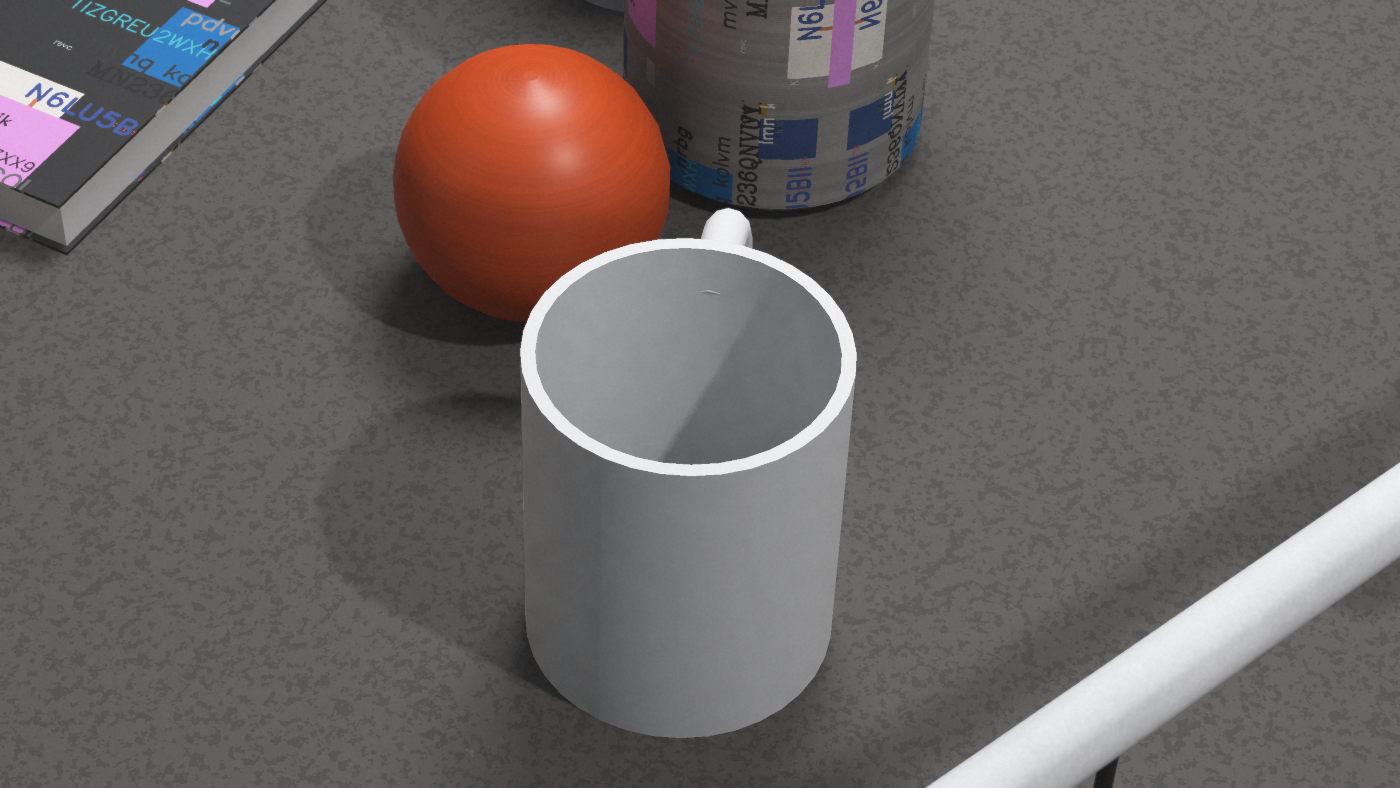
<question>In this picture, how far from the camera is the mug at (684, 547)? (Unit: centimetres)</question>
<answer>I'd estimate 59.8 centimeters.</answer>
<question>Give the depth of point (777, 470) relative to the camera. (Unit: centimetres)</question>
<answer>Maybe 58.9 centimeters.</answer>
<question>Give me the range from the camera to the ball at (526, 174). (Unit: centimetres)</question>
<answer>Close to 68.3 centimeters.</answer>
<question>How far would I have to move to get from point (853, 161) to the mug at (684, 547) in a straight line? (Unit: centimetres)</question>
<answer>About 18.0 centimeters apart.</answer>
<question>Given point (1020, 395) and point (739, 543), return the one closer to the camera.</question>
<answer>Point (739, 543) sits closer.</answer>
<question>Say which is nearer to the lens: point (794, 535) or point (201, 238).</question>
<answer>Point (794, 535) is nearer.</answer>
